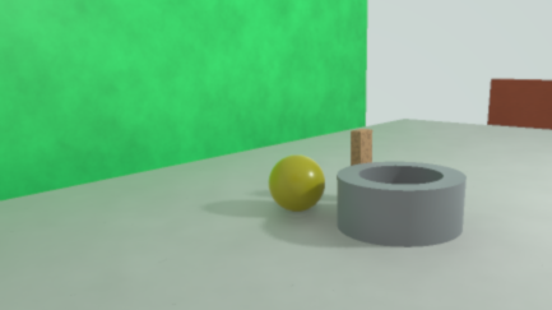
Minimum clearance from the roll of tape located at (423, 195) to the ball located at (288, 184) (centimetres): 2.2 centimetres
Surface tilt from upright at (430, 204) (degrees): 0 deg
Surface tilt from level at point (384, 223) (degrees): 90 deg
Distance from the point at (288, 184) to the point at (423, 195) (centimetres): 13.7 centimetres
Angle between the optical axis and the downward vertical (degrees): 79 deg
